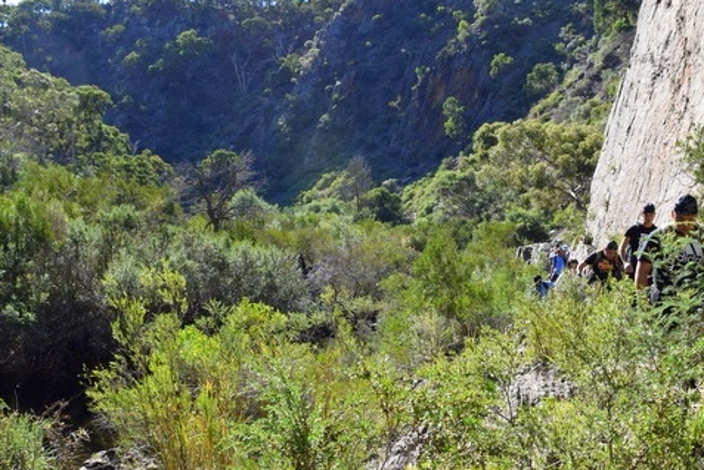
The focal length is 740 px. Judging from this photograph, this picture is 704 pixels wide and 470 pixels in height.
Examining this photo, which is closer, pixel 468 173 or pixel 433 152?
pixel 468 173

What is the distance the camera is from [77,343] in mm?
14540

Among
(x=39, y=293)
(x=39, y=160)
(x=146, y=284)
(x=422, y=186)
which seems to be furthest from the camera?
(x=422, y=186)

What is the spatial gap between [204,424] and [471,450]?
378 centimetres

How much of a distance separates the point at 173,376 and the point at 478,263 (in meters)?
11.7

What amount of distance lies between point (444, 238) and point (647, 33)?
686 cm

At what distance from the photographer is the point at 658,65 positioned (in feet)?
46.8

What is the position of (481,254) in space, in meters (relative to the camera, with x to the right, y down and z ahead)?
(3.60, 0.56, 20.39)

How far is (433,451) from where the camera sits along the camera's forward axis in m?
2.95

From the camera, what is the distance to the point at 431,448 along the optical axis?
295cm

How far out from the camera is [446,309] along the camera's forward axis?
37.6 ft

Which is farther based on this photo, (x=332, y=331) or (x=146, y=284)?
(x=332, y=331)

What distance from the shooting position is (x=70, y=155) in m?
48.3

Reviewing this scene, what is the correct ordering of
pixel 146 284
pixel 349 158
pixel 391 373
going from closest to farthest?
pixel 391 373
pixel 146 284
pixel 349 158

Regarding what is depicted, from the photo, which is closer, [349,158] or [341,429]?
[341,429]

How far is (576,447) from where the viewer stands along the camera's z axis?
2.65 meters

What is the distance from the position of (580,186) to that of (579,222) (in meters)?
7.24

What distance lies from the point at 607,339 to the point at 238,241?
17746 mm

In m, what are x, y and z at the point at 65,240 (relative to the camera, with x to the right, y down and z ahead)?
(-5.85, 0.12, 15.42)

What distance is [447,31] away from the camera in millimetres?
77517

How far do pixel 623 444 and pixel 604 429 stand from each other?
80 mm

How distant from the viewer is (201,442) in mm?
6298

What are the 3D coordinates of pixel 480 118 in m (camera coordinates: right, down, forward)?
(11.01, -9.88, 63.59)
